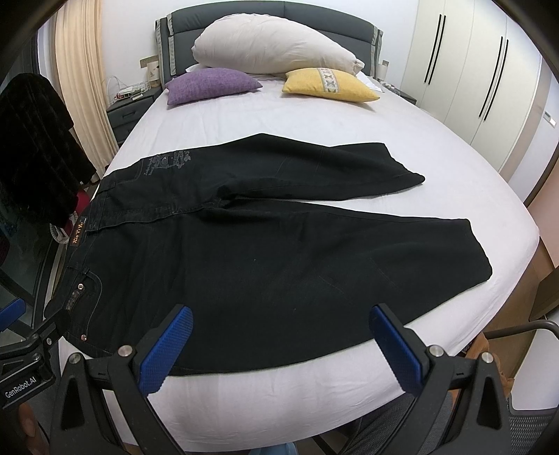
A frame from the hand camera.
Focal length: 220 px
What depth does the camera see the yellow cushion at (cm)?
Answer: 73.6
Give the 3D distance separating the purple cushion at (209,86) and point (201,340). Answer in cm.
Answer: 94.6
